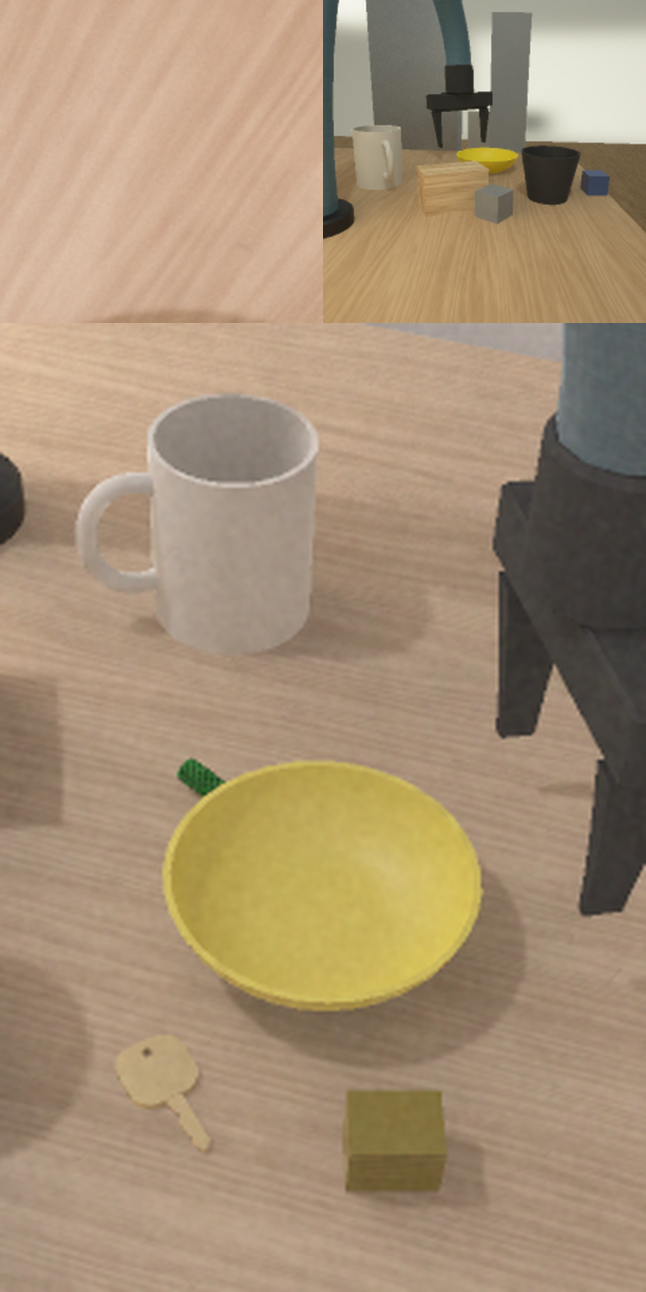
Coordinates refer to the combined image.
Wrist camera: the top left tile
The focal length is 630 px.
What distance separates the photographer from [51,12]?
119 mm

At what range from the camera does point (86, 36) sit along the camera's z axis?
12.2 cm

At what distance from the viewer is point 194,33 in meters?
0.124

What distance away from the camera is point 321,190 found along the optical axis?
0.140m

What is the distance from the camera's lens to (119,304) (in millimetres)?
149
